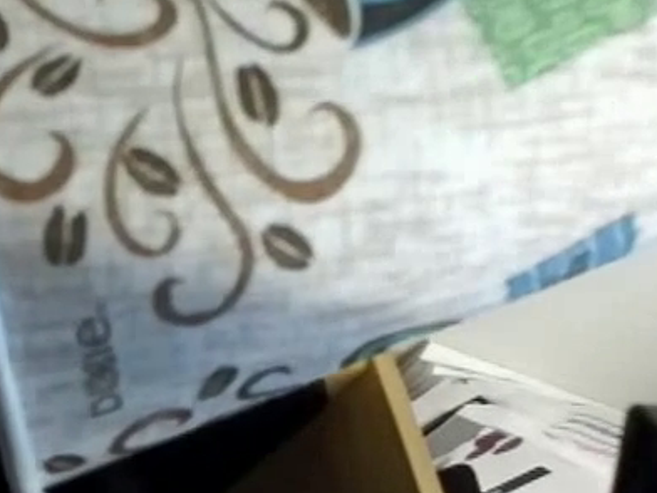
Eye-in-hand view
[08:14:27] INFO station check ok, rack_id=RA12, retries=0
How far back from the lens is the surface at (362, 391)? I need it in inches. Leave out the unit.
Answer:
11.9
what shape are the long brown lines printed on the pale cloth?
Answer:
curly swirls
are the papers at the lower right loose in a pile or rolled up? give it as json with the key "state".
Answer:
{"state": "loose in a pile"}
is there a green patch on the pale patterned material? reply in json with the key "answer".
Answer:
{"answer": "yes"}
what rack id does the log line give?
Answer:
RA12
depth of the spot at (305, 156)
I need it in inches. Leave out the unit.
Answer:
6.6
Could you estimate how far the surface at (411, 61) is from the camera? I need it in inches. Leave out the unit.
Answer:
6.8
